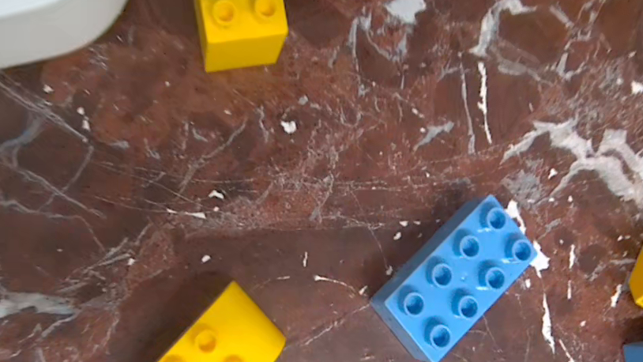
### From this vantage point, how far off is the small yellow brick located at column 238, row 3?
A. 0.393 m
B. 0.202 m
B

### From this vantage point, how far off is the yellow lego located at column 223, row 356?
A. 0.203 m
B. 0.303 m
A

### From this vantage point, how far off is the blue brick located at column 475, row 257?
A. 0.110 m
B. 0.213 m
B

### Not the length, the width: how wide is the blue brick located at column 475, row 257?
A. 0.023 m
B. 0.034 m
B

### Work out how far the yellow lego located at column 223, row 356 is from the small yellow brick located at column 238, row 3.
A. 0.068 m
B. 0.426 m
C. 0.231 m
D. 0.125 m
D

